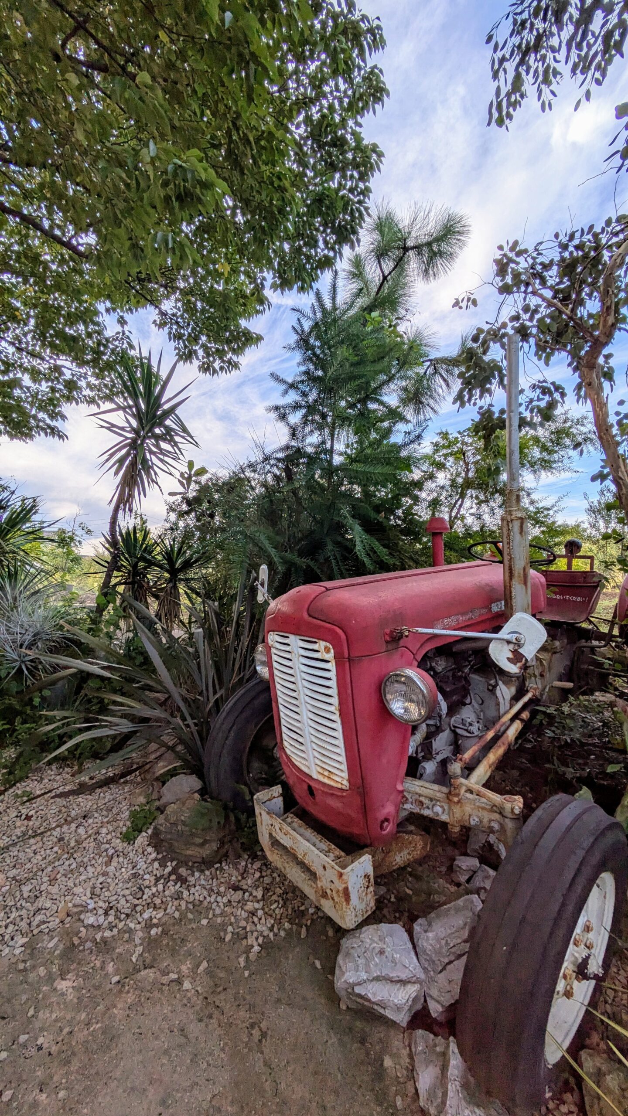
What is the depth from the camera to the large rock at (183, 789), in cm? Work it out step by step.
Edge pixels: (158, 804), (202, 785)
Real span across the view ~ 28.1 cm
Span in pixels = sqrt((202 - 158)**2 + (804 - 785)**2) = 48 px
Focal length ~ 430 px
Depth = focal length * real span / span in pixels = 430 * 28.1 / 48 = 251.7 cm
